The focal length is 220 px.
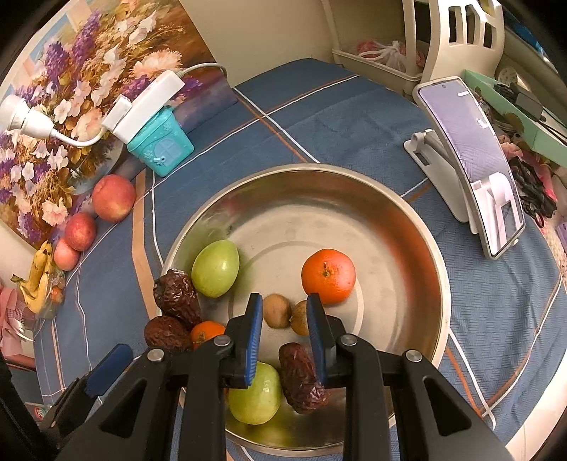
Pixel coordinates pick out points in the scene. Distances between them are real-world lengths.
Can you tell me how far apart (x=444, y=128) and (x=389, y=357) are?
165 millimetres

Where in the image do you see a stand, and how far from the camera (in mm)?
(440, 177), 167 mm

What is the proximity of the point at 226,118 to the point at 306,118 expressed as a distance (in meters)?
0.135

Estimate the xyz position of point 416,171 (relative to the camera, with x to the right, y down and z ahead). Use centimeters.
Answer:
(13.5, -7.3, 18.0)

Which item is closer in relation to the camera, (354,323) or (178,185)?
(354,323)

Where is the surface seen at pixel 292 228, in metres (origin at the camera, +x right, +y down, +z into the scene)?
(0.008, -0.013, 0.191)

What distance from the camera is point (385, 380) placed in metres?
0.061

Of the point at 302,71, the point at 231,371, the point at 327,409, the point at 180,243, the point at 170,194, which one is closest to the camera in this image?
the point at 231,371

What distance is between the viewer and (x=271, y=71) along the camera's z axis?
0.341 metres

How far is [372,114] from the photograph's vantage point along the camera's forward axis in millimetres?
223

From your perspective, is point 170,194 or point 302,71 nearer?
point 170,194

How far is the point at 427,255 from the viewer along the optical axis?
0.125 metres

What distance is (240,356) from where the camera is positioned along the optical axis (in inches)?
2.80

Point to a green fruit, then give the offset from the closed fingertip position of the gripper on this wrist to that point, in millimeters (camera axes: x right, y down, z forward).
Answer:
(253, 397), offset (-20, 64, -14)

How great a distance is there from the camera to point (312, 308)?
99mm

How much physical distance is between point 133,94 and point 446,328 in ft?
1.508

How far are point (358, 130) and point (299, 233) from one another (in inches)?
5.74

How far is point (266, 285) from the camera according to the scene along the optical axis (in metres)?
0.180

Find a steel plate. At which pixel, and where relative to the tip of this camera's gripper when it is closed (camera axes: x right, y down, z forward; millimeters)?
[301, 170], offset (15, -98, 47)

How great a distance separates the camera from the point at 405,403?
4.7 centimetres
